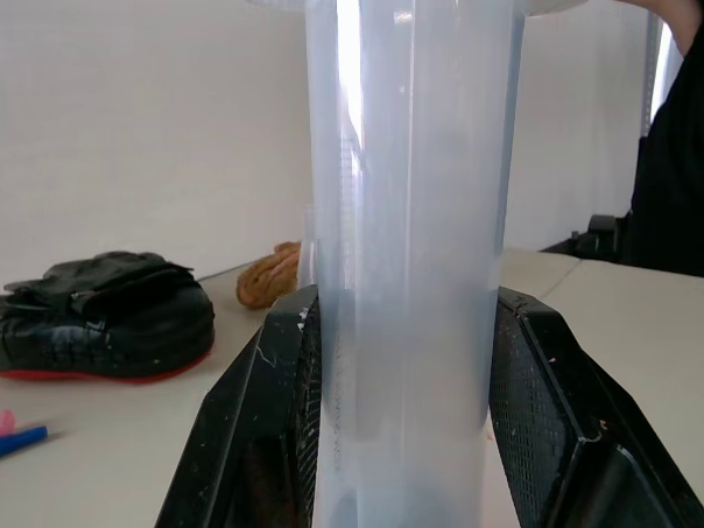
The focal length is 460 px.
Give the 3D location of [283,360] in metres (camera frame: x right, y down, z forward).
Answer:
(-0.010, 0.015, 0.070)

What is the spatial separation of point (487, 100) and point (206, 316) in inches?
15.66

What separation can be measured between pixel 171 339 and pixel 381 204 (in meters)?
0.36

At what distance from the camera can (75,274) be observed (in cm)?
45.3

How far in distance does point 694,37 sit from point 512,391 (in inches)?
31.79

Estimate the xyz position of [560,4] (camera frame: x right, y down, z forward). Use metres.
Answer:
(0.039, -0.049, 0.084)

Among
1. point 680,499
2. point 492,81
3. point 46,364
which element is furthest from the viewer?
point 46,364

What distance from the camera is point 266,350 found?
7.3 centimetres

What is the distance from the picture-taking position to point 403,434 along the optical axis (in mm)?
88

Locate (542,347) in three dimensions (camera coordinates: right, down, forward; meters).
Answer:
(0.030, 0.013, 0.071)

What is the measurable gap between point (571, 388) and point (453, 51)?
5.4cm

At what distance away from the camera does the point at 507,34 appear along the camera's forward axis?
7.4 cm

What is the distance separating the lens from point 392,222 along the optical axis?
0.08 meters

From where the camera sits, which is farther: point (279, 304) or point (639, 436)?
point (279, 304)

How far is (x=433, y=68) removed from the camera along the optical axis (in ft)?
0.24

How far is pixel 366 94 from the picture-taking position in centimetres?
7.6

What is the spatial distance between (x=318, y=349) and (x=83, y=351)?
36.0cm

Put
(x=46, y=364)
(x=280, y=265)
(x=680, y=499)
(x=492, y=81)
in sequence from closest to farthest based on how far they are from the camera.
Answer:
(x=680, y=499) → (x=492, y=81) → (x=46, y=364) → (x=280, y=265)

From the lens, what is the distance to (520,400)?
0.07 m

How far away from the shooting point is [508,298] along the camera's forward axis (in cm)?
8.7

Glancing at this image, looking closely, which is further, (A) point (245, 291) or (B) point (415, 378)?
(A) point (245, 291)

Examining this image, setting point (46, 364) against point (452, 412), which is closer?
point (452, 412)

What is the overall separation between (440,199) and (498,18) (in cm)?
3.1
